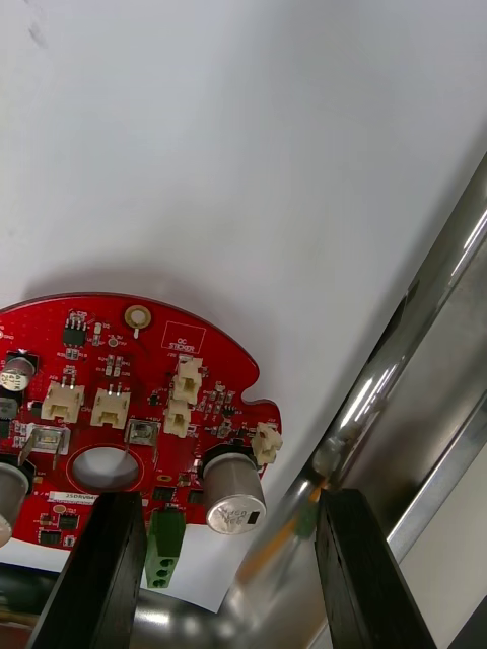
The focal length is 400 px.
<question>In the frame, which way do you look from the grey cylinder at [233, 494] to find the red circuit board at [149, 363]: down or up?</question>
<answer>up</answer>
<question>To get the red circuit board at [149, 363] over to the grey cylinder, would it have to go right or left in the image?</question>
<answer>right</answer>
